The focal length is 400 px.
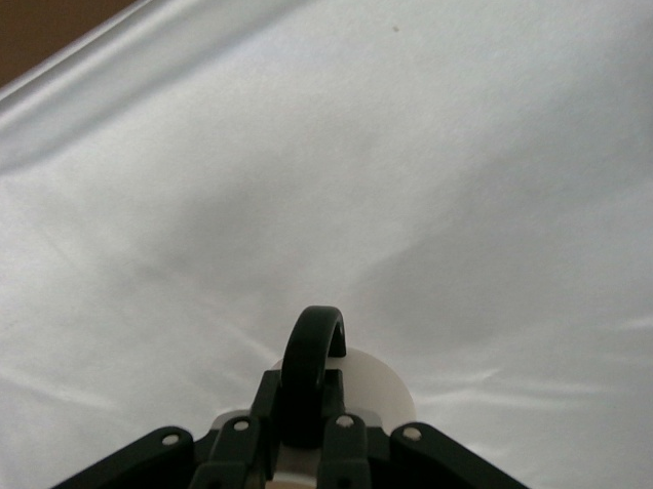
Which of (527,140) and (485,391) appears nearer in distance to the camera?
(527,140)

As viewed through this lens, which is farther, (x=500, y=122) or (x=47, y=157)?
(x=47, y=157)

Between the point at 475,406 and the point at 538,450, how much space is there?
0.076m

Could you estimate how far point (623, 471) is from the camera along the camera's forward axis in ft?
1.128

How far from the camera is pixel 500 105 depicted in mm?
241

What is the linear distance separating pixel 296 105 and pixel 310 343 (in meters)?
0.167

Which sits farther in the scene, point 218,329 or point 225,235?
point 218,329

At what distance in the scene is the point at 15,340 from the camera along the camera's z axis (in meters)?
0.343

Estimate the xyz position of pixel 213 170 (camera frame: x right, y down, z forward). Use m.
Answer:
(-0.078, -0.051, 0.273)

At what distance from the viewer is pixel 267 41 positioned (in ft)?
0.785

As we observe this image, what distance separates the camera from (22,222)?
30.0 centimetres

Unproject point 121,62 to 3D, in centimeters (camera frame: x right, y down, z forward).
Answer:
(-13.0, -11.6, 25.2)

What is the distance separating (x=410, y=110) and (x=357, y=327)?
6.48 inches

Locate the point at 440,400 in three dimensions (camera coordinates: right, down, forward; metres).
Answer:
(0.096, 0.131, 0.332)

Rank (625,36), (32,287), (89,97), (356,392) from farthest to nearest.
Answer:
(32,287)
(89,97)
(625,36)
(356,392)

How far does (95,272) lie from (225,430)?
0.822 ft

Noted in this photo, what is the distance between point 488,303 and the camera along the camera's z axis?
29.4 centimetres

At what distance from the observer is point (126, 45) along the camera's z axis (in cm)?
24.8

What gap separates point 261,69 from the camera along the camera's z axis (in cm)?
24.6

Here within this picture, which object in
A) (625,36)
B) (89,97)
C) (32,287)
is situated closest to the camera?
(625,36)

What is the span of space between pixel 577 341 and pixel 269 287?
23.8 centimetres

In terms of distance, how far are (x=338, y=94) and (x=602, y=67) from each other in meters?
0.155

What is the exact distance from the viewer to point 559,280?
281mm
